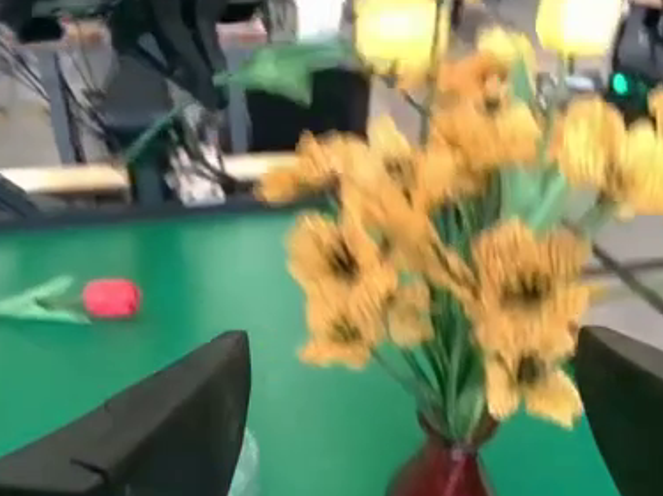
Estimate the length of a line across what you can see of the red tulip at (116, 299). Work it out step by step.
Real size ≈ 5.1 cm
Opposite edges: (83, 299), (140, 299)
Size in the image = 140 - 83 = 57 px
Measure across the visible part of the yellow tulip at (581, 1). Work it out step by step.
Real size ≈ 3.3 cm
Opposite edges: (540, 1), (623, 1)
Size in the image = 623 - 540 = 83 px
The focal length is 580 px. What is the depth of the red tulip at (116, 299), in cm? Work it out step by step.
Depth = focal length · real size / size in the image = 580 · 5.1 / 57 = 51.9 cm
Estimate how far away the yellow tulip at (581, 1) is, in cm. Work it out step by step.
Depth = focal length · real size / size in the image = 580 · 3.3 / 83 = 23.1 cm
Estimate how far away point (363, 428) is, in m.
0.445
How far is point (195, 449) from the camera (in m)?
0.080
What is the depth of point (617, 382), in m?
0.091
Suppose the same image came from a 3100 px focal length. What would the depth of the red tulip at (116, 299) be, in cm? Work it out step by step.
Depth = focal length · real size / size in the image = 3100 · 5.1 / 57 = 277.4 cm
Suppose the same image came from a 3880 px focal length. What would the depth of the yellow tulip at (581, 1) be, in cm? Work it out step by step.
Depth = focal length · real size / size in the image = 3880 · 3.3 / 83 = 154.3 cm
